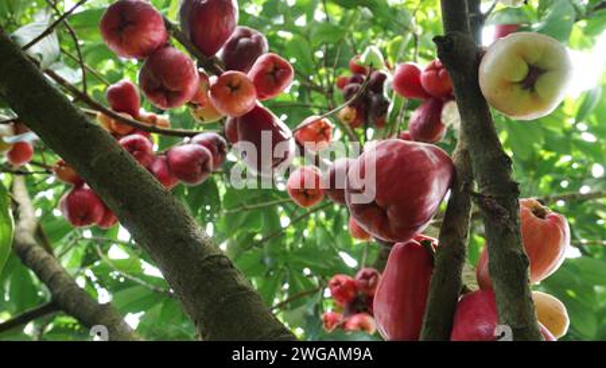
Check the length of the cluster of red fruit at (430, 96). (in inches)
about 3.3 inches
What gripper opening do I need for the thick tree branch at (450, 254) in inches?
about 0.8 inches
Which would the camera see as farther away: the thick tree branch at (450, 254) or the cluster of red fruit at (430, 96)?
the cluster of red fruit
